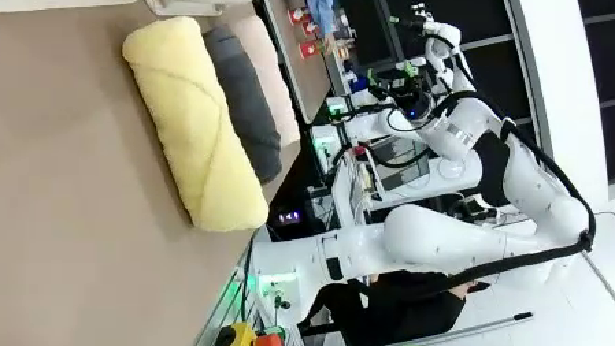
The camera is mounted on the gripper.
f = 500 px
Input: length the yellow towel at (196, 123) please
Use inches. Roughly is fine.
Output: Best guess, 8 inches.
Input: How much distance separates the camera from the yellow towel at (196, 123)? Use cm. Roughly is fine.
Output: I'd say 46 centimeters.
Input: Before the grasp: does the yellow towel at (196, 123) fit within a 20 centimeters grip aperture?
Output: yep
